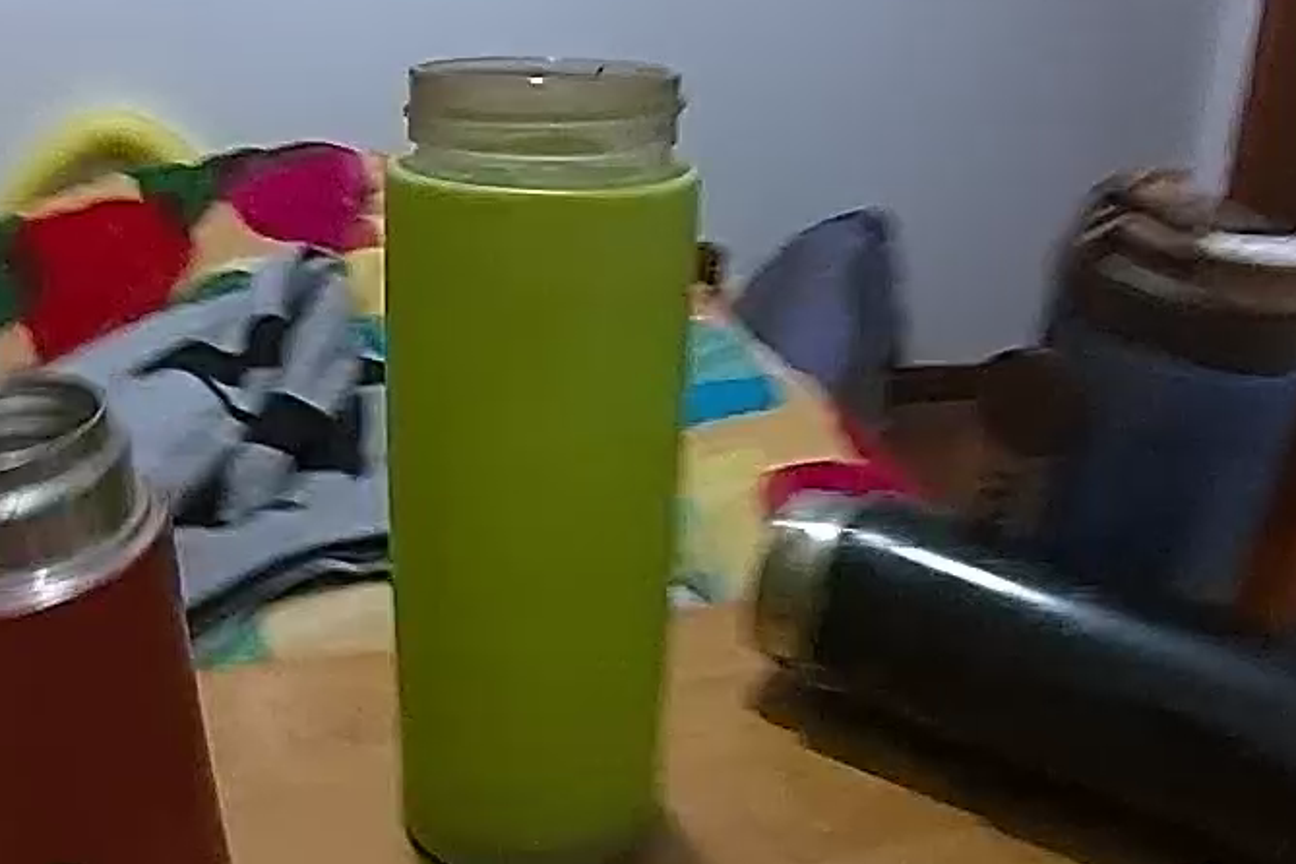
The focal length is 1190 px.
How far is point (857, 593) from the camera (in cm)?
31.1
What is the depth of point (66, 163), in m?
1.594
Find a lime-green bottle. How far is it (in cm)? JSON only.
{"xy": [543, 202], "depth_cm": 20.3}
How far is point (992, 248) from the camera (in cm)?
224.3
